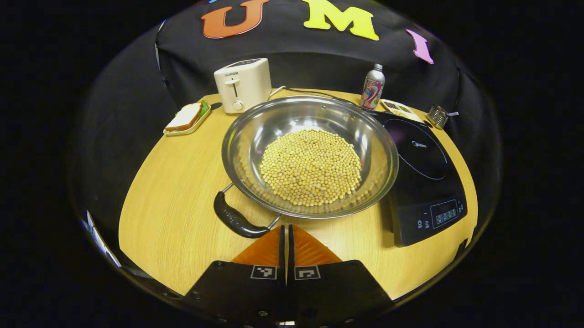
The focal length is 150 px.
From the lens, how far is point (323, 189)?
0.211m

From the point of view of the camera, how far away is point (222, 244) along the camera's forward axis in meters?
0.164

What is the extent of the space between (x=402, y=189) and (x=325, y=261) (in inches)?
6.53

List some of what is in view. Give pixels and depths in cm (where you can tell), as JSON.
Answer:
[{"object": "toaster", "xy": [242, 84], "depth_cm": 28.8}, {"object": "table", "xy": [173, 218], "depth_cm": 17.9}, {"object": "induction cooktop", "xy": [426, 177]}]

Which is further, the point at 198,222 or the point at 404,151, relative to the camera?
the point at 404,151

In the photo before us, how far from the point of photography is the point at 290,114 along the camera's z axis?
0.279 meters

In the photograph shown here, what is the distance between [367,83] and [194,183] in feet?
1.726

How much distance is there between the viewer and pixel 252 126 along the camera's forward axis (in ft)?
0.814

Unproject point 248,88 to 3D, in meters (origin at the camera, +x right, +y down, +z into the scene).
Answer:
(-0.106, -0.221, 0.301)

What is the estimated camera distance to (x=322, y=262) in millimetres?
77

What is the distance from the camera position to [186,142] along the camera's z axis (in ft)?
0.991

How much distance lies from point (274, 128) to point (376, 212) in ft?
0.822

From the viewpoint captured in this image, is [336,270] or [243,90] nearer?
[336,270]

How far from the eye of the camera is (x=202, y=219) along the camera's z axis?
0.187 meters

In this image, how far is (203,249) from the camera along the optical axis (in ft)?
0.506

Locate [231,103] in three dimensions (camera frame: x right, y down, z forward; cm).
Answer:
(-15.9, -19.2, 33.0)

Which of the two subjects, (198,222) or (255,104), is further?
(255,104)

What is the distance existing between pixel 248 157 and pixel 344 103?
0.218 meters
